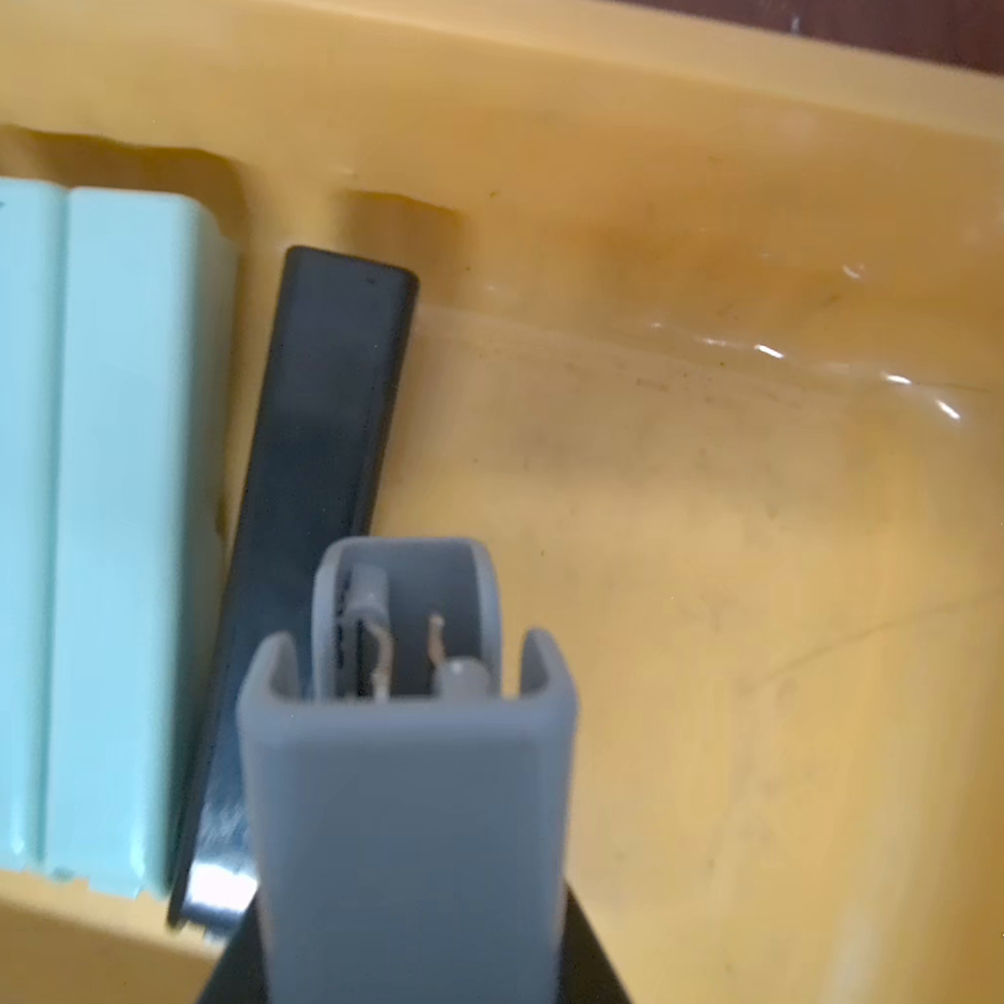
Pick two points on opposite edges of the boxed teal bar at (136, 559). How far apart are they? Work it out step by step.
Real size ≈ 13.0 cm
Endpoints: (122, 893), (153, 194)
Apparent size = √((153 - 122)² + (893 - 194)²) = 700 px
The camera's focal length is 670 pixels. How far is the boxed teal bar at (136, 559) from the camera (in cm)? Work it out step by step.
Distance = focal length · real size / apparent size = 670 · 13.0 / 700 = 12.4 cm
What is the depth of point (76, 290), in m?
0.128
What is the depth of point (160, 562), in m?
0.131
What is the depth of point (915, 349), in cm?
14.5
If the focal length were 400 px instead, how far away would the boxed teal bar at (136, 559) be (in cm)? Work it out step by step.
Distance = focal length · real size / apparent size = 400 · 13.0 / 700 = 7.4 cm
